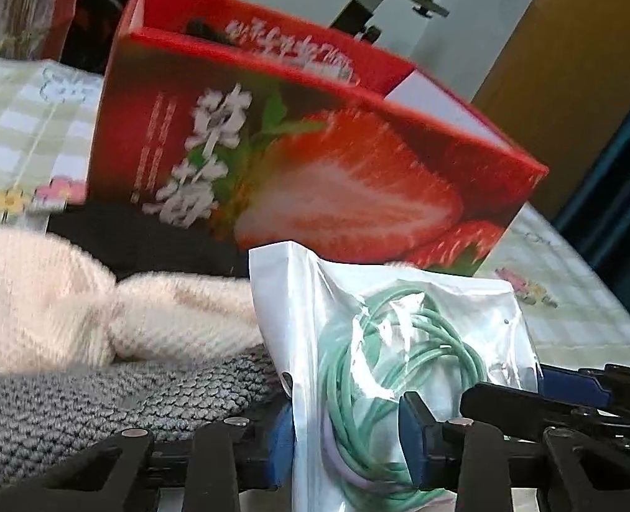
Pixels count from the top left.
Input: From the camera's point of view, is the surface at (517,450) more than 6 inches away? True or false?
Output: False
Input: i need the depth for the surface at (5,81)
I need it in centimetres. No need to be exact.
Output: About 36 centimetres
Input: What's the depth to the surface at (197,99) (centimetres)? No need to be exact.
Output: About 21 centimetres
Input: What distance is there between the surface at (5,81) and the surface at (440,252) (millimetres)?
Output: About 431 millimetres
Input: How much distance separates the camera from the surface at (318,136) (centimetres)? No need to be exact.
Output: About 24 centimetres
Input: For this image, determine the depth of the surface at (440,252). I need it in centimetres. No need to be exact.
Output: About 34 centimetres
